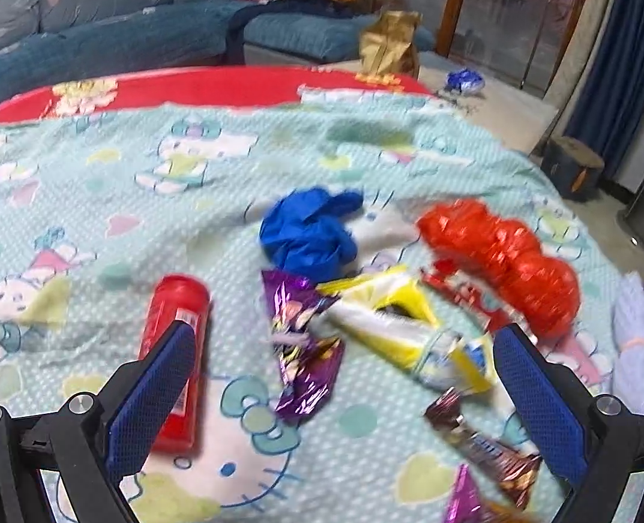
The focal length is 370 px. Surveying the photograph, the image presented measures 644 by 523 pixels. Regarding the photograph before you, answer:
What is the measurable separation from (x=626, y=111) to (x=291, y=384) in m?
2.142

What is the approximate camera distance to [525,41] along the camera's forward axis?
5.759ft

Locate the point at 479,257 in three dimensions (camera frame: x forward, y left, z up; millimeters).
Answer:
(239, -108, 1)

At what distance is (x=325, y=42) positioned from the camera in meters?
1.458

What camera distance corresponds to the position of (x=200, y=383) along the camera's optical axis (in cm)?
17.7

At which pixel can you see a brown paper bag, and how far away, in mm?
(390, 41), 865 mm

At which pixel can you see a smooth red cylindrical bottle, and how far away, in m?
(179, 300), 0.189 m

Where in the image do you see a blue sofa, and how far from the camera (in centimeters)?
[66,10], 137.8 centimeters

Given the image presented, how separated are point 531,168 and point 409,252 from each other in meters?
0.230

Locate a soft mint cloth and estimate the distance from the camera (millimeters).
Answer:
(47, 203), 254 millimeters

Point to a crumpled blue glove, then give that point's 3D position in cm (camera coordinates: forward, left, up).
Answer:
(309,233), at (22.9, 0.8, 1.8)

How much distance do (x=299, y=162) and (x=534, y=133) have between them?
98.7cm

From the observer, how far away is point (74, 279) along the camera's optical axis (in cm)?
19.6

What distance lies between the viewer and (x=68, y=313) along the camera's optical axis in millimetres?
185

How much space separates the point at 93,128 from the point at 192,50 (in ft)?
5.451

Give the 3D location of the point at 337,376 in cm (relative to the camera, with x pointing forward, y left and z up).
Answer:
(19.8, -0.8, -6.4)

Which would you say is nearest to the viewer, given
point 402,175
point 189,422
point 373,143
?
point 189,422

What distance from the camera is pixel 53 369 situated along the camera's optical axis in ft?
0.546

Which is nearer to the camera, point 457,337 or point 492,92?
point 457,337

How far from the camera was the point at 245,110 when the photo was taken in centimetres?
35.9

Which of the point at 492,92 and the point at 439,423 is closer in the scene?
the point at 439,423

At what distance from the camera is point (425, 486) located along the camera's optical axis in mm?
154

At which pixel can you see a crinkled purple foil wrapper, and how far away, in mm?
(300,359), 183 mm
